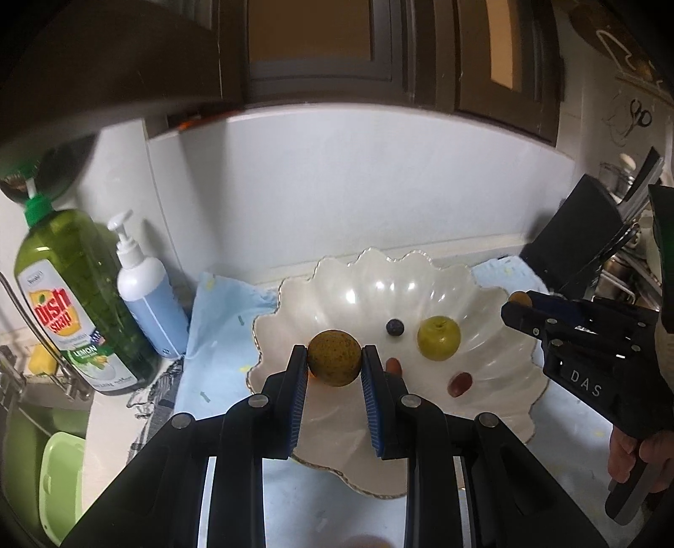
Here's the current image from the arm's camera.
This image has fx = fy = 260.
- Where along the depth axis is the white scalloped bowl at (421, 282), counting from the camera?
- 32.0 centimeters
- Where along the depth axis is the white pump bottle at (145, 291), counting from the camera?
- 20.7 centimeters
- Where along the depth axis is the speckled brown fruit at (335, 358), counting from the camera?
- 10.9 centimeters
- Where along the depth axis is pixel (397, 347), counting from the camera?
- 28.3 centimeters
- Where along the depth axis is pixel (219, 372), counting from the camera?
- 26.2 centimeters
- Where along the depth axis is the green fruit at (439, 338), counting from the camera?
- 24.5 centimeters
